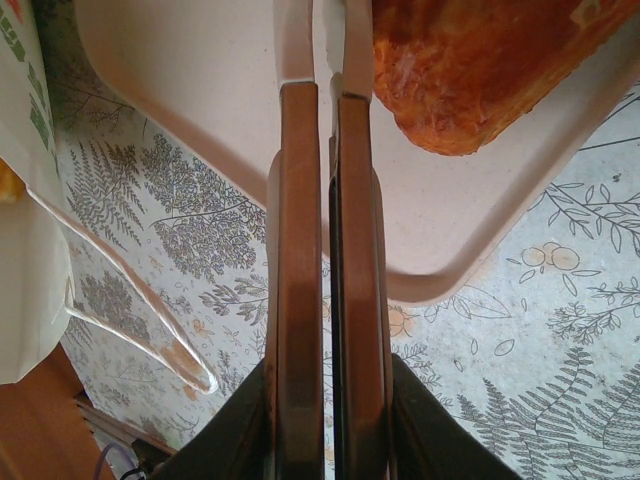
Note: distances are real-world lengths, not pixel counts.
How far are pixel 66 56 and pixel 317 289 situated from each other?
0.315 meters

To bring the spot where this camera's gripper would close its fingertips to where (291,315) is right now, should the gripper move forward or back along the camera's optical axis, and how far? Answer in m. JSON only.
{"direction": "back", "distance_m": 0.021}

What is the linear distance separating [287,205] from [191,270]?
0.238 meters

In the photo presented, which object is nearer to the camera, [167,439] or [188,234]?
[188,234]

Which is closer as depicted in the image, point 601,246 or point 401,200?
point 601,246

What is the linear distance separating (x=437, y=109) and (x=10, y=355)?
0.251 metres

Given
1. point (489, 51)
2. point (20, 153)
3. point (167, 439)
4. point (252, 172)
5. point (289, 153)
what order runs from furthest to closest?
point (167, 439) > point (252, 172) > point (20, 153) > point (489, 51) > point (289, 153)

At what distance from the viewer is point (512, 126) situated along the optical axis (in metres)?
0.134

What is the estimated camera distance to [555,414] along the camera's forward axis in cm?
16.9

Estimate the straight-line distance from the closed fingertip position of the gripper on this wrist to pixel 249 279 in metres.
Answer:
0.170

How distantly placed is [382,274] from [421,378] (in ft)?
0.478

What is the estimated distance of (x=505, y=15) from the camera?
0.099 m

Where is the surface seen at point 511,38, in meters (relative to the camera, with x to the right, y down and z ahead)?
(0.050, -0.054, 0.101)

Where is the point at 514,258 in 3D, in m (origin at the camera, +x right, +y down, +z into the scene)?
(0.076, 0.006, 0.153)

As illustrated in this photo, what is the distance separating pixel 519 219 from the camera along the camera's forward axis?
0.147 meters

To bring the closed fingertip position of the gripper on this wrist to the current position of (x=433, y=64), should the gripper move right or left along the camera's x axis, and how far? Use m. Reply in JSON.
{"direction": "right", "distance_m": 0.030}

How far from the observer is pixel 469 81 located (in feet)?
0.362

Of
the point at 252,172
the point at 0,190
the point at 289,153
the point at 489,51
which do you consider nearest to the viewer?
the point at 289,153

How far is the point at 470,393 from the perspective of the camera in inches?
7.50

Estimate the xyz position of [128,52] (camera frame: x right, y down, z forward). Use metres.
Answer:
(-0.118, -0.116, 0.235)

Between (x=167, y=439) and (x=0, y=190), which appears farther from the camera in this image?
(x=167, y=439)

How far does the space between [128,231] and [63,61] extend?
0.448 ft

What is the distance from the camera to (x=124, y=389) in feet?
1.671

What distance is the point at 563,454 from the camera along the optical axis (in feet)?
0.571

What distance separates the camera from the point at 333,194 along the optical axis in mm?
85

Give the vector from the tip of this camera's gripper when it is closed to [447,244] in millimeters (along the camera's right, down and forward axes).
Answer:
(51, -32, 68)
